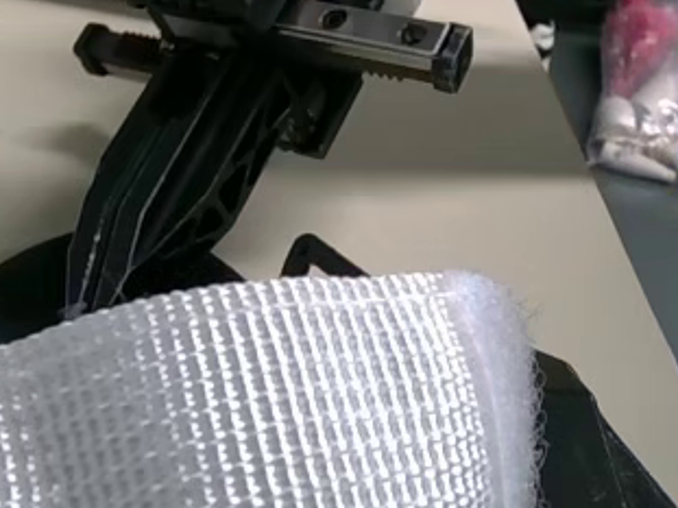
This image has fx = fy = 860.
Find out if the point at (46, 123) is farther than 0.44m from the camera No
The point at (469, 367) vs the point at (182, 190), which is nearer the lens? The point at (469, 367)
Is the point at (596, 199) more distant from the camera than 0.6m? No
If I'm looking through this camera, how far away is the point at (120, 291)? 0.177m
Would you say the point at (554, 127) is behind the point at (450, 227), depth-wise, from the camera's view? Yes
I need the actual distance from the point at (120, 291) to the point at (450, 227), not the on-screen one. 0.119m
